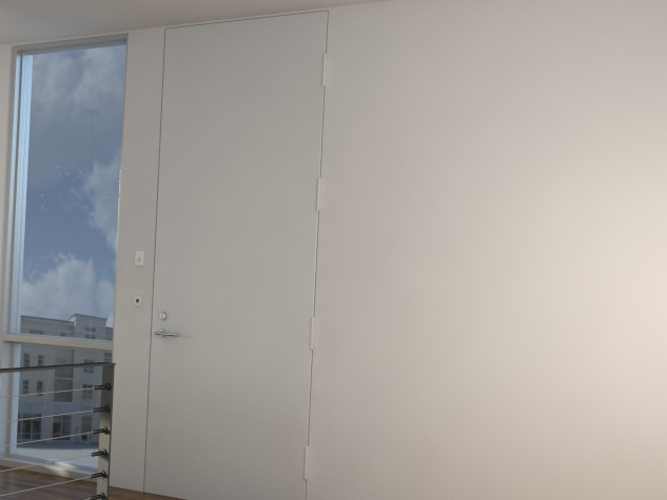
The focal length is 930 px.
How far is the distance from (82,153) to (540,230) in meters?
2.45

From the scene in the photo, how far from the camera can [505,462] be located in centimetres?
352

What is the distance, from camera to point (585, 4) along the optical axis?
11.4ft

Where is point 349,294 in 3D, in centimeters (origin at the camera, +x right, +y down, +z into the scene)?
(7, 19, 391)

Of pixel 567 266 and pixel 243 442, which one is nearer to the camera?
pixel 567 266

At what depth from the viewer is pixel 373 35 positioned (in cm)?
393

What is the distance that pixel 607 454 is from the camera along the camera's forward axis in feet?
10.9

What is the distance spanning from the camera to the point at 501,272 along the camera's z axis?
358cm

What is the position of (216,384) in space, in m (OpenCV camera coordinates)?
(-0.53, 0.61, 4.22)

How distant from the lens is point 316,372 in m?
3.97

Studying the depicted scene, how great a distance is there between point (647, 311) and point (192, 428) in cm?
211

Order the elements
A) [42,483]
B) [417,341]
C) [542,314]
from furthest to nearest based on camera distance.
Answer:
[42,483]
[417,341]
[542,314]

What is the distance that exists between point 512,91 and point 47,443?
298cm

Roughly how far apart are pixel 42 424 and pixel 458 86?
9.16 feet

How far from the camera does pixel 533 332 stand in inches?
138

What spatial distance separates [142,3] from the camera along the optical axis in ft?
13.6

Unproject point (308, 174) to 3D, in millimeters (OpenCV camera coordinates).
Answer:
(-107, -325, 4045)

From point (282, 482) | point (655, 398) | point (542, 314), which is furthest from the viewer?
point (282, 482)

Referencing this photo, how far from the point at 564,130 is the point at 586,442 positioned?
1168 millimetres

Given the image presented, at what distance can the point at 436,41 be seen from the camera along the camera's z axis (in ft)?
12.4

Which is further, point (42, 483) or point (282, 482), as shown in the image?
point (42, 483)

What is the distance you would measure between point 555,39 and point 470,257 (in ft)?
2.91

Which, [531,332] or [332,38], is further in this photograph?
[332,38]
